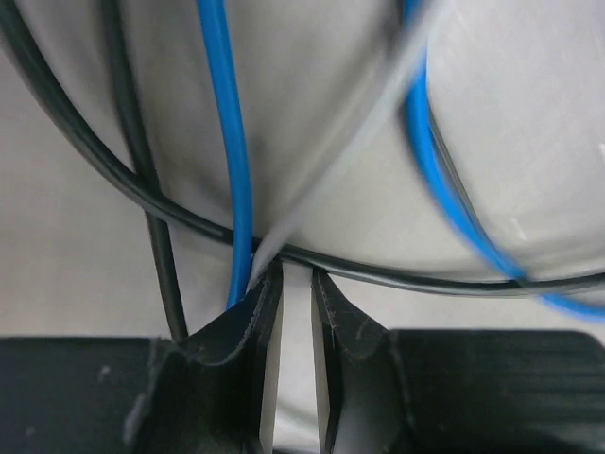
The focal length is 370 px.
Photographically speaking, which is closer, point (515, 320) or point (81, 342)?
point (81, 342)

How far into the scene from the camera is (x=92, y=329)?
0.169 meters

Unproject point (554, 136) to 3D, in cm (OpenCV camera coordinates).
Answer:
(7.8, -2.9, 11.4)

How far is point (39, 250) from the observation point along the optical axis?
0.138 meters

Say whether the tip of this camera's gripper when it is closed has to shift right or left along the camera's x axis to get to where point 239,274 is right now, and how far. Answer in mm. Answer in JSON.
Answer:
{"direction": "left", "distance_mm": 20}

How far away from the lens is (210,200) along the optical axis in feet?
0.412

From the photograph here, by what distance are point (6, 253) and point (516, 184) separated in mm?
186

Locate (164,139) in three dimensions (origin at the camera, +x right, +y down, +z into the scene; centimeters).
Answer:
(-4.2, -2.7, 11.1)

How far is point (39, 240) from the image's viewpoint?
0.441 feet

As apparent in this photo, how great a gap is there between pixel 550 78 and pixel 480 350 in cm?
10.2

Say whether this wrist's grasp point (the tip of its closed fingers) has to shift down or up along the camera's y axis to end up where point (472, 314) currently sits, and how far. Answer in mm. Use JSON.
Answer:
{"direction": "down", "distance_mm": 21}

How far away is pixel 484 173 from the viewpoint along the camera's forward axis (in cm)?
12.2

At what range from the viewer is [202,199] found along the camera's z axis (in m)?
0.125

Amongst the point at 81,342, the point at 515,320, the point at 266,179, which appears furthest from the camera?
the point at 515,320

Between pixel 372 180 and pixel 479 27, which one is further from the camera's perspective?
pixel 372 180

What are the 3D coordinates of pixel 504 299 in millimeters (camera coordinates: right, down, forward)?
(89, 31, 164)

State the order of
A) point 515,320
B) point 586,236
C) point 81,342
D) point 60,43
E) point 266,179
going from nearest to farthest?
point 81,342 < point 60,43 < point 266,179 < point 586,236 < point 515,320

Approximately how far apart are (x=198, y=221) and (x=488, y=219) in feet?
0.337

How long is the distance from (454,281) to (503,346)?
0.426 ft

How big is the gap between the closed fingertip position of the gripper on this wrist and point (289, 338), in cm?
4.5

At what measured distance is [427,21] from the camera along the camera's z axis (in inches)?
3.60

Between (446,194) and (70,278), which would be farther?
(70,278)

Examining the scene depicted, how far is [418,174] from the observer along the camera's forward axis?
122mm

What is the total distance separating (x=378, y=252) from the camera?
14.3 centimetres

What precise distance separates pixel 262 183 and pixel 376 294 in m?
0.072

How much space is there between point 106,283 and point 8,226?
39mm

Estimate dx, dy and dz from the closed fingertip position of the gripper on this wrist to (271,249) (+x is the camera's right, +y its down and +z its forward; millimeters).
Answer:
(-8, -11, -13)
